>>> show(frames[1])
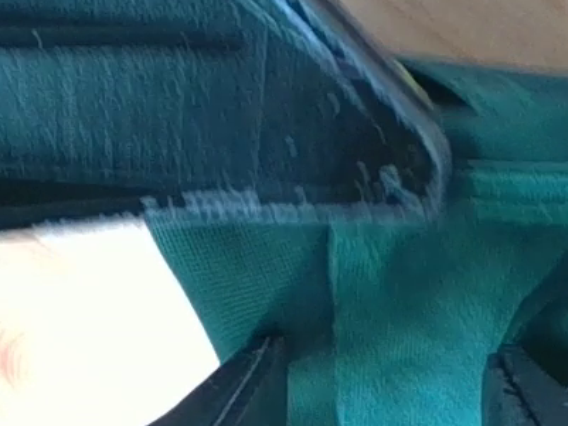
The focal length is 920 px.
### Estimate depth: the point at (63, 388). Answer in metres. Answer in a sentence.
In camera coordinates, the point at (63, 388) has a depth of 0.250 metres.

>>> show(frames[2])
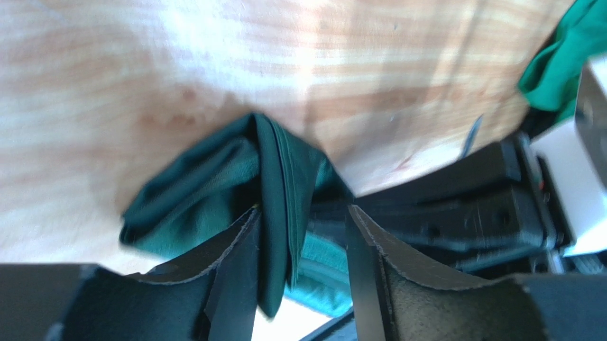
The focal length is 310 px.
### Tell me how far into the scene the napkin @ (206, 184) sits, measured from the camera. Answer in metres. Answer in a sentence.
Judging by eye, the napkin @ (206, 184) is 0.132 metres from the camera.

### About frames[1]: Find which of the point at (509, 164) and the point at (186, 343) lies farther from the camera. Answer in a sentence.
Given the point at (509, 164) and the point at (186, 343), the farther one from the lens is the point at (186, 343).

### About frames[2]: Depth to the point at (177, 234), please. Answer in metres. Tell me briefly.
The point at (177, 234) sits 0.140 metres from the camera.

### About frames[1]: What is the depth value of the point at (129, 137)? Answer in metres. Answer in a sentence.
From the lens, the point at (129, 137) is about 0.118 metres away.

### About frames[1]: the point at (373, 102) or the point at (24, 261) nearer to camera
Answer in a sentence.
Comparing how far the point at (373, 102) and the point at (24, 261) are from the camera, the nearer is the point at (373, 102).

